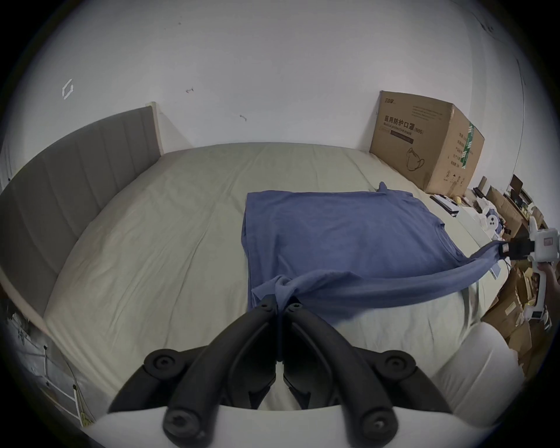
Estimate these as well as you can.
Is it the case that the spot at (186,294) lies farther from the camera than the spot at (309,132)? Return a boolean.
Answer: false
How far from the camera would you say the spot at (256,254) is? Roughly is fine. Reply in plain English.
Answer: I'd estimate 12 inches.
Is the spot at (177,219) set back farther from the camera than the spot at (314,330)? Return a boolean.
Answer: true
